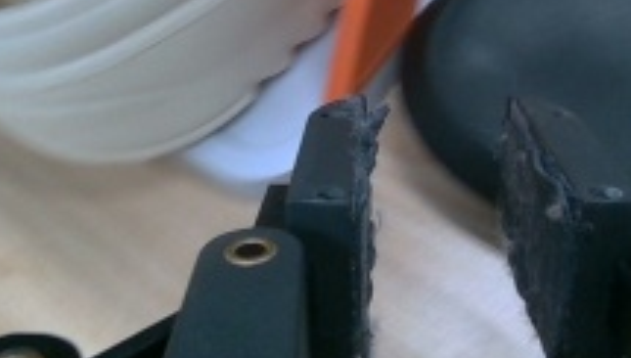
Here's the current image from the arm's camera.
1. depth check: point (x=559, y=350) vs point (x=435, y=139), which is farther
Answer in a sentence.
It would be point (x=435, y=139).
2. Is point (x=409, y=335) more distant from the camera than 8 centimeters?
yes
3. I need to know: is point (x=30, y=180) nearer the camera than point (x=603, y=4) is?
no
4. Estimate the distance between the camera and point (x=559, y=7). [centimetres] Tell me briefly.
Maybe 15.9 centimeters.
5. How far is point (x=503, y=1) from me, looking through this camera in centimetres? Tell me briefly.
Looks like 16.4 centimeters.
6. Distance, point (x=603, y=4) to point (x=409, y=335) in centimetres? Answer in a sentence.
That's roughly 9.8 centimeters.
